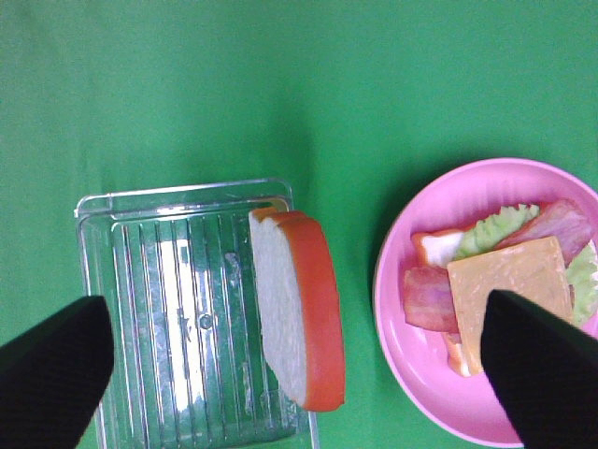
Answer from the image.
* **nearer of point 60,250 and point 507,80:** point 60,250
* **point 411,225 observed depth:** 34.9 cm
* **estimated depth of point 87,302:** 11.0 cm
